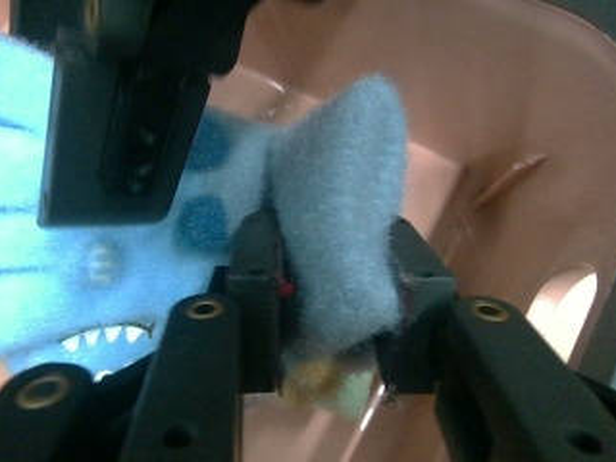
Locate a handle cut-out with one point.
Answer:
[568,297]

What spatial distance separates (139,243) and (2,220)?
0.112 feet

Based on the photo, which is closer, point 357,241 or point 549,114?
point 357,241

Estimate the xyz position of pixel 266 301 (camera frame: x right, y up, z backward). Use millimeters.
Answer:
(-7, -12, -73)

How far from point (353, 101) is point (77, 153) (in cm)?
5.8

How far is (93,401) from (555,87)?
5.16 inches

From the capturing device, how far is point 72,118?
3.06 inches

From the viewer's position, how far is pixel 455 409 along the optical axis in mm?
68

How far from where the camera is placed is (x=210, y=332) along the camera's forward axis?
6.3 cm

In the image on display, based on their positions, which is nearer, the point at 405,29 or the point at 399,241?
the point at 399,241

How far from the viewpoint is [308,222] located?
0.09m

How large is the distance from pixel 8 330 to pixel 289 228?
6.1cm

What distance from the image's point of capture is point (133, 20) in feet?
0.22

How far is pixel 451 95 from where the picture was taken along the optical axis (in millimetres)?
142

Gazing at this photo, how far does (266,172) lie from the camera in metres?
0.11

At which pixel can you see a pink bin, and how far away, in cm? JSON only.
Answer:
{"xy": [491, 87], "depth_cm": 13.0}

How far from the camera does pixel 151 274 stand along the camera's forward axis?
10.2 cm

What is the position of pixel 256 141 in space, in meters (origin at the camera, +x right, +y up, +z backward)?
(-0.014, 0.024, -0.109)

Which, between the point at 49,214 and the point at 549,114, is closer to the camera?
the point at 49,214
